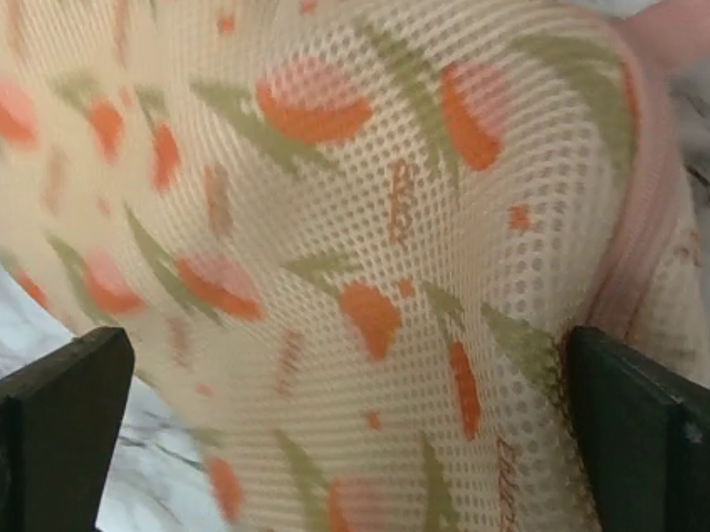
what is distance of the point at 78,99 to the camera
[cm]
24

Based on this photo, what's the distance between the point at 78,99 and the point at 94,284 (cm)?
6

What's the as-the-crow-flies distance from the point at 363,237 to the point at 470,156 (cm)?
4

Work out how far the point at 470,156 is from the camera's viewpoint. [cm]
15

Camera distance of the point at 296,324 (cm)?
19

